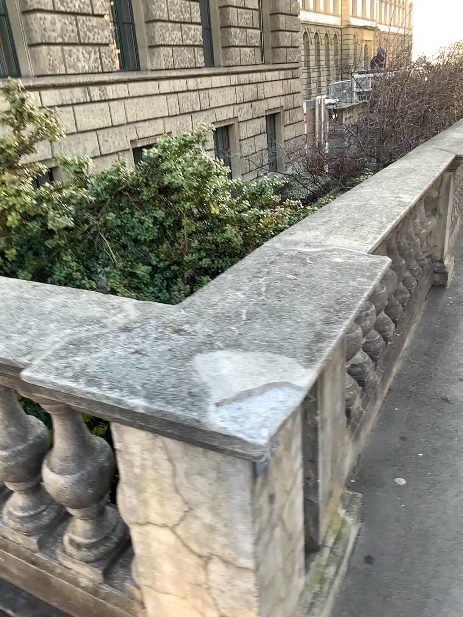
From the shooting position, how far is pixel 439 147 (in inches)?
147

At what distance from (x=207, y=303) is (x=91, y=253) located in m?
1.77

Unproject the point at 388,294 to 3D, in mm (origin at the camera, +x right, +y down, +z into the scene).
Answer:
(925, -45, 2992)

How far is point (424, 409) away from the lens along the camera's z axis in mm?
2588

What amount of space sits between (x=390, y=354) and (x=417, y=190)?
0.88 metres

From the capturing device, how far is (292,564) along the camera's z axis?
133 cm

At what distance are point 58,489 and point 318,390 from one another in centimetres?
80

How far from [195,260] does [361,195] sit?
971mm

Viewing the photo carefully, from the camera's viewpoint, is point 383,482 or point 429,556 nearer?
point 429,556

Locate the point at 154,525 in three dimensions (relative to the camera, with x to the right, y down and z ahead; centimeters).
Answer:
(-18, 54, 123)

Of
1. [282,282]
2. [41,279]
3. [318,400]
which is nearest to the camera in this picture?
[282,282]

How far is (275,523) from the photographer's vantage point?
1.19m

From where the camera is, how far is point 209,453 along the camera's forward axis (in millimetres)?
1021

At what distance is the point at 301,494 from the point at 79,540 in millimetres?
701

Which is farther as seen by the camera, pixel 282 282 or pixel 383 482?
pixel 383 482

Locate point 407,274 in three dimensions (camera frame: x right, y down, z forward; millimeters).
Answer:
(1224, -187, 3527)

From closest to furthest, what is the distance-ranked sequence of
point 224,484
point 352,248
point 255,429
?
point 255,429 → point 224,484 → point 352,248

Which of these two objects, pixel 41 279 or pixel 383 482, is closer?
pixel 383 482

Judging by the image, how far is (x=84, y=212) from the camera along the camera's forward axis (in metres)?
2.75

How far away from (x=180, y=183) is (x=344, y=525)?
1.76 metres

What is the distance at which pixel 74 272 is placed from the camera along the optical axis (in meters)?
2.72

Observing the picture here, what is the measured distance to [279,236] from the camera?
1.74m

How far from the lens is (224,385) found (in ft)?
2.93
